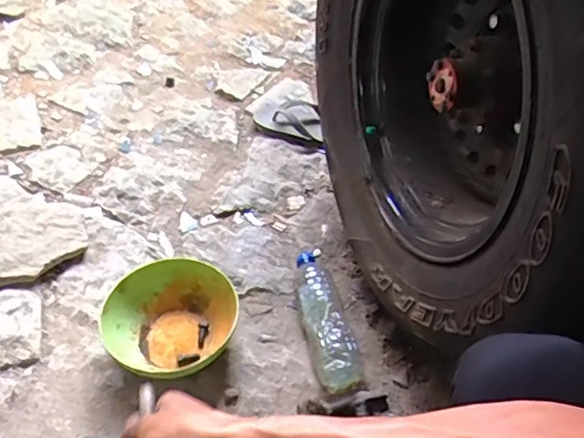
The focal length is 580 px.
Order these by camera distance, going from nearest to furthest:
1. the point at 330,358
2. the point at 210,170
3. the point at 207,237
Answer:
the point at 330,358 → the point at 207,237 → the point at 210,170

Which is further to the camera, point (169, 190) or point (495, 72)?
point (169, 190)

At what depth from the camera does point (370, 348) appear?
2.846 ft

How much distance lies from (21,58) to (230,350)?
3.027 feet

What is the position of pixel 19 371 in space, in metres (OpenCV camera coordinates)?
(-0.388, 0.217, 0.830)

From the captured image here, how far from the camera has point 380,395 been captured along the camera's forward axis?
2.648ft

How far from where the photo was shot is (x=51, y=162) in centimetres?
113.5

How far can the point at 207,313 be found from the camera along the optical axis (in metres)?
0.90

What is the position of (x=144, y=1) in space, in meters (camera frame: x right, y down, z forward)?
(-0.394, -0.583, 1.556)

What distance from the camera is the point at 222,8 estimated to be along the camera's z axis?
1.56 meters

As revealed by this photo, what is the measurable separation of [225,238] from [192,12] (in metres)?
0.80

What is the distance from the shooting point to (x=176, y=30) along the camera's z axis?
1495mm

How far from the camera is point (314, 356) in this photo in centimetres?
86.3

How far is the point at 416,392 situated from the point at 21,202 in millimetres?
757

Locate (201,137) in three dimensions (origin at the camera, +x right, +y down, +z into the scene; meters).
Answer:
(-0.186, -0.167, 1.197)

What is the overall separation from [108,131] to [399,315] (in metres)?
0.76

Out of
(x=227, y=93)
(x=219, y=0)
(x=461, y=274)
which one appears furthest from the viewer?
(x=219, y=0)

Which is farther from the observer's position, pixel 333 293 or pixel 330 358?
pixel 333 293

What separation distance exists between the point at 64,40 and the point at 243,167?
62.4cm

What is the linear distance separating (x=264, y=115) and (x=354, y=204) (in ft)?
1.43

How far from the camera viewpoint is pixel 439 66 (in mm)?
666

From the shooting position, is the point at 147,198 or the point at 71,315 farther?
the point at 147,198

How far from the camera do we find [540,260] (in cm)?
47.3
